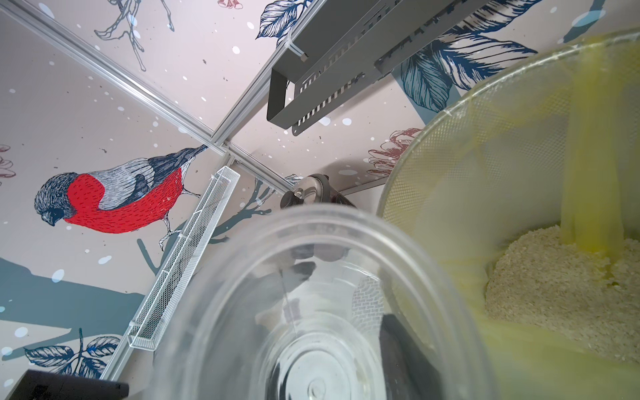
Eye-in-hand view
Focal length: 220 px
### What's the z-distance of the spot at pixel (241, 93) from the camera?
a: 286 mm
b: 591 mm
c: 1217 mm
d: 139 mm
b

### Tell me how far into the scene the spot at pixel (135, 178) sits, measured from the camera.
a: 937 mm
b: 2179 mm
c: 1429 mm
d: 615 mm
d

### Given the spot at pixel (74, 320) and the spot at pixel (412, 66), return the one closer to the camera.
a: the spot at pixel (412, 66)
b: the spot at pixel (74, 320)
a

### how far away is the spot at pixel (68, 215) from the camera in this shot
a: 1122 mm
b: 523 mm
b

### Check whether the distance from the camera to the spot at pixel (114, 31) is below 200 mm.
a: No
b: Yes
a

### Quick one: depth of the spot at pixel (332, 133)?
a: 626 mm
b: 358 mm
a

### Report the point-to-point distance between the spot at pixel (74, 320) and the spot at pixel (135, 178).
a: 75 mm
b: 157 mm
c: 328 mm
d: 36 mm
c

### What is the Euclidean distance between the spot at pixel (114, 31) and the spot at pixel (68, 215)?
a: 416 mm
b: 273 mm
a

